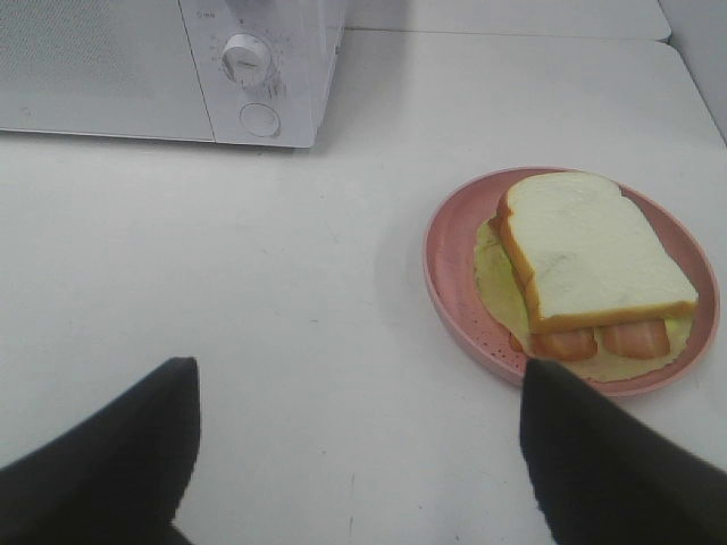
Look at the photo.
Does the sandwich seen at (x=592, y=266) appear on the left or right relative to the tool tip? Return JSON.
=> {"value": "right"}
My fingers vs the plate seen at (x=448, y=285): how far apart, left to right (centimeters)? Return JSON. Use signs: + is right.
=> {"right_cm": 7.1}
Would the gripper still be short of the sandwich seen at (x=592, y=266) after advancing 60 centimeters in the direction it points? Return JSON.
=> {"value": false}
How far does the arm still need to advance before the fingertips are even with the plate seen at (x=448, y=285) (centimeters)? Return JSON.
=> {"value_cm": 29.0}
